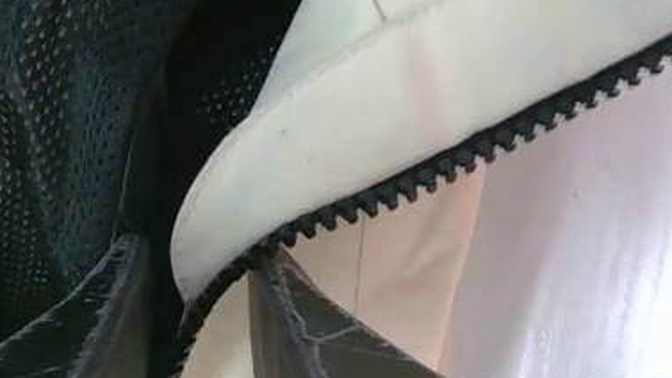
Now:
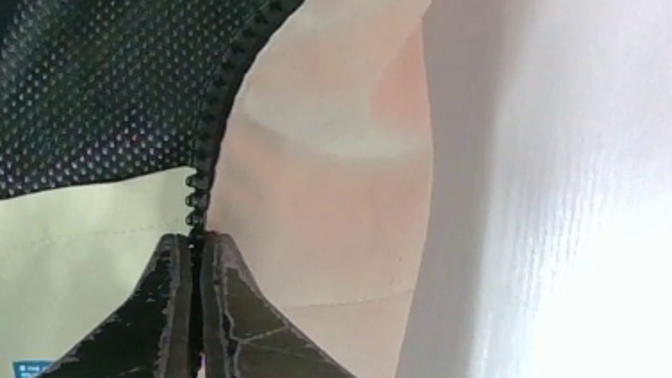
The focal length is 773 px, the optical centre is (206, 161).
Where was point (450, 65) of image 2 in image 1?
out of view
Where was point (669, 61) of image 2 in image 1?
out of view
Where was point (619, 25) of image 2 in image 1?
out of view
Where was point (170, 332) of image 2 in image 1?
on the gripper
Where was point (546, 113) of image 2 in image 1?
out of view
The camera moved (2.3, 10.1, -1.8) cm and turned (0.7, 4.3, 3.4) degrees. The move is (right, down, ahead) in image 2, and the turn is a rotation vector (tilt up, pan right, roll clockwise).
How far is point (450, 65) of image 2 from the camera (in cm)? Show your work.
In image 1: out of view, so can't triangulate
Depth ≈ 22.5 cm
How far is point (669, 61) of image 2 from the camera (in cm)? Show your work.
In image 1: out of view, so can't triangulate
Depth ≈ 20.7 cm
